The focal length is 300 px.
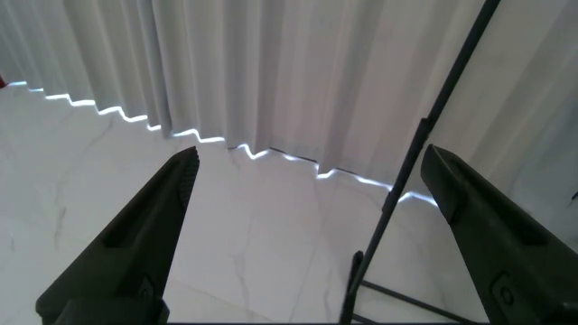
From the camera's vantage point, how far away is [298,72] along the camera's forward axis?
4.421ft

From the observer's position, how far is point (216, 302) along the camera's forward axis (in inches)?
38.66

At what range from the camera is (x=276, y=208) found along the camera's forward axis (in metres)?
1.34

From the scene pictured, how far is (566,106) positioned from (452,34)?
0.50 meters

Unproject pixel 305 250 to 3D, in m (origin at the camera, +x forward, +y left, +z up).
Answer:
(1.188, -0.075, -0.351)

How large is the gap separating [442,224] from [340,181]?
0.52 metres

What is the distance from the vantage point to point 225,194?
4.513 feet

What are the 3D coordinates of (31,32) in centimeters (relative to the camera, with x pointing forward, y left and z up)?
(163.7, 146.2, 75.1)

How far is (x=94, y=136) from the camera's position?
1.58 meters

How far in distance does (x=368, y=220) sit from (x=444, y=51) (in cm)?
77.1

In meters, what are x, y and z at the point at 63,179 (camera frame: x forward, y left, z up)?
(1.313, 1.020, -0.068)

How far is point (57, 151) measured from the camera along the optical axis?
1.45m

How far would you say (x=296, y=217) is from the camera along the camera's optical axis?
1323 millimetres

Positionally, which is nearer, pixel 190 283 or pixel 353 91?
pixel 190 283

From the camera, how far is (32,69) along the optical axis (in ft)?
5.95

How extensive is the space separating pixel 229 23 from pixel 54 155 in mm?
1081

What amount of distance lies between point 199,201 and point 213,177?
17.4cm

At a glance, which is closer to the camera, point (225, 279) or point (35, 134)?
point (225, 279)

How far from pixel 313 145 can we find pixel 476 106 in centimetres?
75.1

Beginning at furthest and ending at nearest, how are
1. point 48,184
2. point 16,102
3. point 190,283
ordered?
point 16,102
point 48,184
point 190,283

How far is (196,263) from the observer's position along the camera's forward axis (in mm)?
1089

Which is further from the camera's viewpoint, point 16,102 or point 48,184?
point 16,102

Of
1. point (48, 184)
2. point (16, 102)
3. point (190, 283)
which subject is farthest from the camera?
point (16, 102)
